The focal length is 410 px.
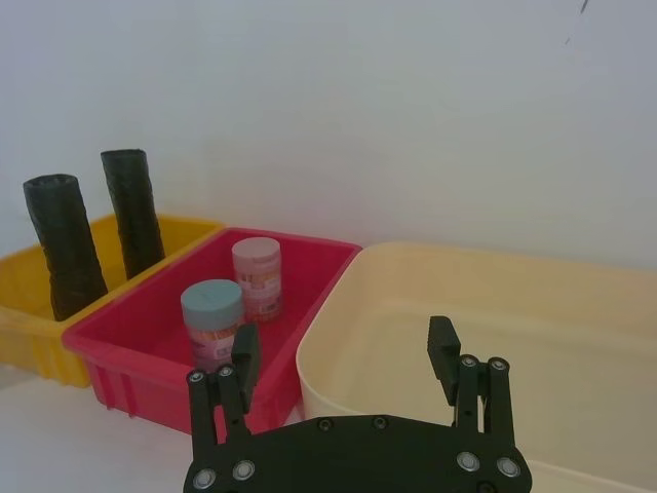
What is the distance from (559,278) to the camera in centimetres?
39.6

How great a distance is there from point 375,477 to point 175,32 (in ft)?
1.769

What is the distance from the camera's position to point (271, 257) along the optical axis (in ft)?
1.309

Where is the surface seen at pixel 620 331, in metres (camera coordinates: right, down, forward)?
(0.282, 0.082, 0.388)

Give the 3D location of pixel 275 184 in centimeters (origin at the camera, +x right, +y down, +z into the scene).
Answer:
(-7.0, -8.0, 51.7)

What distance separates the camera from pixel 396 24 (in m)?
0.388

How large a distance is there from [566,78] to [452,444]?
0.370m

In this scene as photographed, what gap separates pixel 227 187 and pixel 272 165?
0.078 meters

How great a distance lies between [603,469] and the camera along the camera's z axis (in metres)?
0.271

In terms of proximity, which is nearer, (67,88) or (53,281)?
(53,281)

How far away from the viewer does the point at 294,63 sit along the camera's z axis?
0.449 metres

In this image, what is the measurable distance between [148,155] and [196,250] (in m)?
0.219

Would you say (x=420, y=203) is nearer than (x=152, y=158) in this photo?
Yes

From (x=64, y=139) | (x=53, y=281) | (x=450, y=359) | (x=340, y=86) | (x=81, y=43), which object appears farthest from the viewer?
(x=64, y=139)

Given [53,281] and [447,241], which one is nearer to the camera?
[53,281]

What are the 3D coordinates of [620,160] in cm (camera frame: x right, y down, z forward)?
(27.0, -8.0, 37.2)

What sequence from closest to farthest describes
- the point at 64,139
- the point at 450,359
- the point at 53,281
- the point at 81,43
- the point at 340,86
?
the point at 450,359 → the point at 53,281 → the point at 340,86 → the point at 81,43 → the point at 64,139

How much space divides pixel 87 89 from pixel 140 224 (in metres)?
0.262

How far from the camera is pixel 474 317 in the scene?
0.427 m

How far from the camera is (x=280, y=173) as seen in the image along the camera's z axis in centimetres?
50.9

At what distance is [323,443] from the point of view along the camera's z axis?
0.361 ft

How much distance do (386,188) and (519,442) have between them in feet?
0.938

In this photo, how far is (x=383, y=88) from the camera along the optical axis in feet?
1.392
